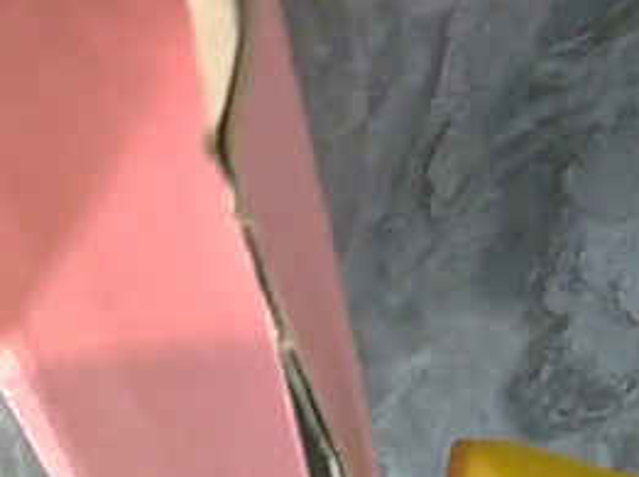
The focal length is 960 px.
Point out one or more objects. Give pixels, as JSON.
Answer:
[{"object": "paper box", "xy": [89, 282]}]

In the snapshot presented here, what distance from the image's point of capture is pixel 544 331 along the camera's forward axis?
0.43 metres

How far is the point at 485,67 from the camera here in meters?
0.31

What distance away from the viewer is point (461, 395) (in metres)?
0.43

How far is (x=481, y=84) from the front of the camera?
1.018 ft

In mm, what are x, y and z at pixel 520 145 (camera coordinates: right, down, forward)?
(67, -32, 342)

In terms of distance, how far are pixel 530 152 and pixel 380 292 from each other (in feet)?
0.23

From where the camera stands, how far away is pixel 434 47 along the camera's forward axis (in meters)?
0.29

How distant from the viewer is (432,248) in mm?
352

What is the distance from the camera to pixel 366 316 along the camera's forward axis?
0.36 m

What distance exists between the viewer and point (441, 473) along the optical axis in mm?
469

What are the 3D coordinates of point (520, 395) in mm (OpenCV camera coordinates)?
(87, 68, 459)
